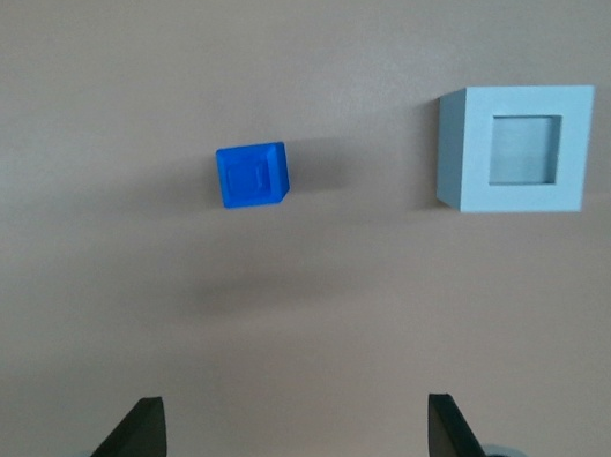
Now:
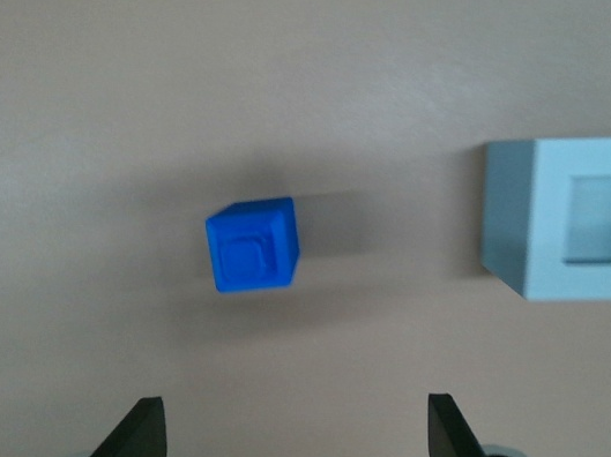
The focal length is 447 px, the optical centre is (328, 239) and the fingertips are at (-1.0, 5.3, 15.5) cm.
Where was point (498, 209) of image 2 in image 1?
[445, 148]
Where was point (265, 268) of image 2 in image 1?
[261, 187]
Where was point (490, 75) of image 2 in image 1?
[441, 41]
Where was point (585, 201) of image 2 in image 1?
[506, 137]
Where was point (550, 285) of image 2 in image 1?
[478, 201]
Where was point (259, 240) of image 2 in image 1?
[257, 165]
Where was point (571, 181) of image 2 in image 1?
[493, 120]
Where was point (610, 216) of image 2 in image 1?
[525, 149]
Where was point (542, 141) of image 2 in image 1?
[470, 88]
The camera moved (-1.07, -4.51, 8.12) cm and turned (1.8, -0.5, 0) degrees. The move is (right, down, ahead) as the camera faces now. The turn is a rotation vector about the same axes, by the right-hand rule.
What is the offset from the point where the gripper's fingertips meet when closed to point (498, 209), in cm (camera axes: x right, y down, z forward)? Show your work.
Same point in image 1: (445, 148)
Lens distortion: small
Without the rotation = (445, 148) rotated by (-1.8, 0.5, 0) degrees = (448, 162)
Parallax in x = 448 - 498 = -50 px
Pixels from centre = 448 - 328 = 120 px
Depth = (focal length * move right - pixels from centre * move ahead) / parallax = (447 * (-1.07) - 120 * 8.12) / (-50) = (-478.29 - 974.4) / (-50) = -1452.69 / (-50) = 29.1 cm
Right of the camera = (x - centre x) * depth / focal length = (498 - 328) * 29.1 / 447 = 11.1 cm
Down from the camera = (y - centre y) * depth / focal length = (209 - 239) * 29.1 / 447 = -2.0 cm
From the fingertips = (right, down, depth) - fingertips = (11.1, -2.0, 29.1) - (-1.0, 5.3, 15.5) = (12.1, -7.3, 13.6) cm
Between the fingers? no
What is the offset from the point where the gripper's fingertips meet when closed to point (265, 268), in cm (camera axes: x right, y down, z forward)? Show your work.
Same point in image 1: (261, 187)
Lens distortion: small
Without the rotation = (261, 187) rotated by (-1.8, 0.5, 0) degrees = (265, 201)
Parallax in y = 201 - 268 = -67 px
Pixels from centre = 201 - 239 = -38 px
Depth = (focal length * move down - pixels from centre * move ahead) / parallax = (447 * (-4.51) - (-38) * 8.12) / (-67) = (-2015.97 - (-308.56)) / (-67) = -1707.41 / (-67) = 25.5 cm
Right of the camera = (x - centre x) * depth / focal length = (265 - 328) * 25.5 / 447 = -3.6 cm
Down from the camera = (y - centre y) * depth / focal length = (268 - 239) * 25.5 / 447 = 1.7 cm
From the fingertips = (right, down, depth) - fingertips = (-3.6, 1.7, 25.5) - (-1.0, 5.3, 15.5) = (-2.6, -3.6, 10.0) cm
Between the fingers? no
